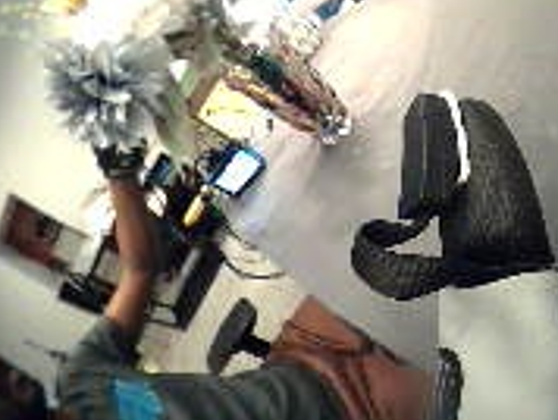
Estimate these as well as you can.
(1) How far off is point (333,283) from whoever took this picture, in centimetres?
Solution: The camera sees point (333,283) at a depth of 33.6 centimetres.
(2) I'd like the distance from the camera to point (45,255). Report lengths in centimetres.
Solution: Looking through the camera, point (45,255) is about 209.2 centimetres away.
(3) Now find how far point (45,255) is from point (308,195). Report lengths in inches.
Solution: Between point (308,195) and point (45,255), the distance is 129.5 inches.
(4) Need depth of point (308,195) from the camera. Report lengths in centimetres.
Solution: In this image, the depth of point (308,195) is roughly 44.8 centimetres.
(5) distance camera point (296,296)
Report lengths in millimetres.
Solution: Along the camera's viewing axis, point (296,296) is 1529 millimetres out.
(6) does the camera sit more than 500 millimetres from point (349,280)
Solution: no
